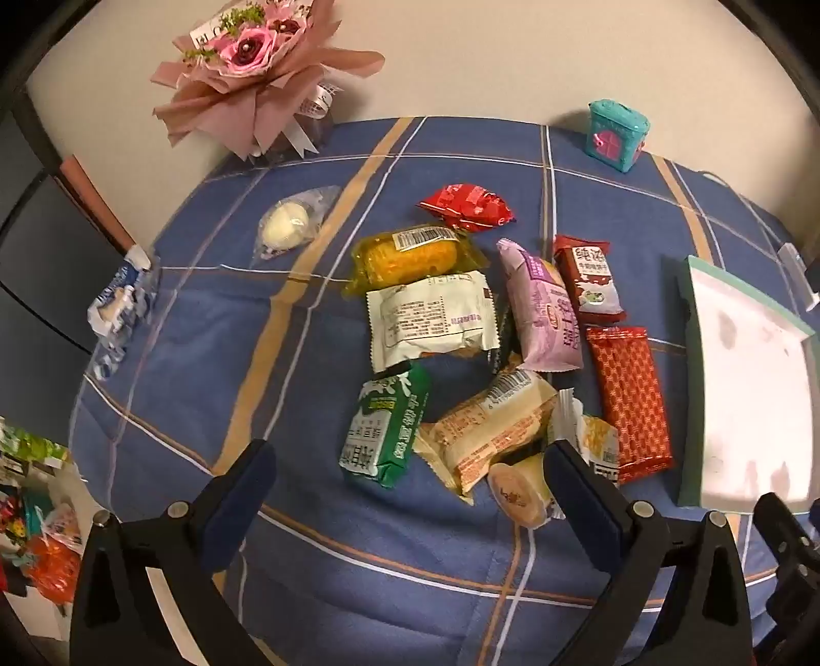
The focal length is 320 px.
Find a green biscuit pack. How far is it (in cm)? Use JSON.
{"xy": [377, 449], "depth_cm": 16.5}
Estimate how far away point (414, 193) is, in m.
0.31
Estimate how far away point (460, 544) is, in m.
0.17
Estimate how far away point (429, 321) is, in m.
0.20
